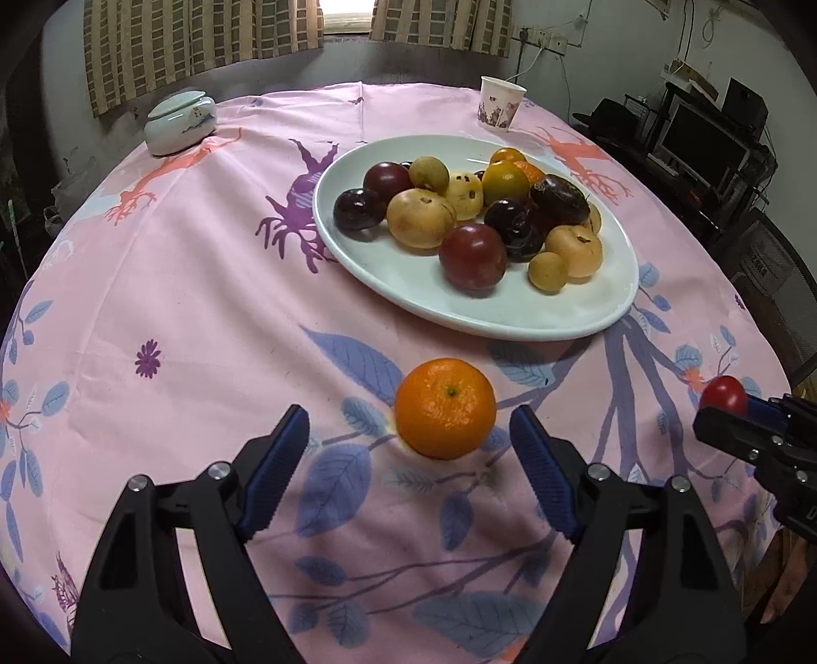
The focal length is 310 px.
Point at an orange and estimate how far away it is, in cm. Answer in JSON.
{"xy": [446, 407], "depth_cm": 12.2}
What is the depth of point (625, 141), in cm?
82.7
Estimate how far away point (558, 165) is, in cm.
33.7
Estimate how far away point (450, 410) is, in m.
0.12
